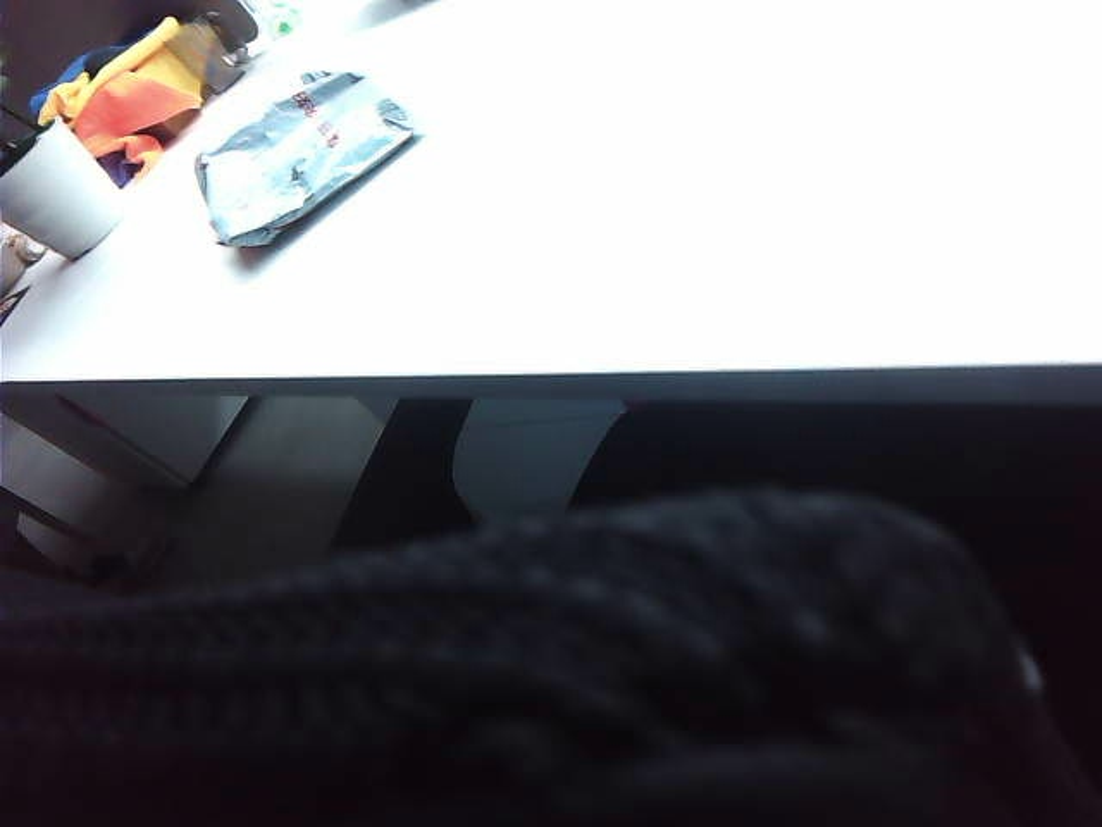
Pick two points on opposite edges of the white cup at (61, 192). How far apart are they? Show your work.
Real span ~ 14.6 cm
Edge pixels: (19, 230), (95, 163)
Apparent span = sqrt((95 - 19)**2 + (230 - 163)**2) = 101 px
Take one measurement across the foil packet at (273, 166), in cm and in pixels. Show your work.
Real span ~ 21.8 cm
Edge pixels: (209, 212), (382, 90)
Apparent span = sqrt((382 - 209)**2 + (212 - 90)**2) = 212 px
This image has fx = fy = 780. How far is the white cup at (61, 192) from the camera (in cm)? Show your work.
Depth = focal length * real span / apparent span = 780 * 14.6 / 101 = 112.8 cm
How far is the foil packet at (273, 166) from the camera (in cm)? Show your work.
Depth = focal length * real span / apparent span = 780 * 21.8 / 212 = 80.2 cm
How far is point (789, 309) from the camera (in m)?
0.379
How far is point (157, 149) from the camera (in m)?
1.371
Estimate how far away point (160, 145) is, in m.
1.394
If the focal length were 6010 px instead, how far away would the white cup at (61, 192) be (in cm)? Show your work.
Depth = focal length * real span / apparent span = 6010 * 14.6 / 101 = 868.8 cm
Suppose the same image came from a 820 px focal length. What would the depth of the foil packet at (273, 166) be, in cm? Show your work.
Depth = focal length * real span / apparent span = 820 * 21.8 / 212 = 84.3 cm
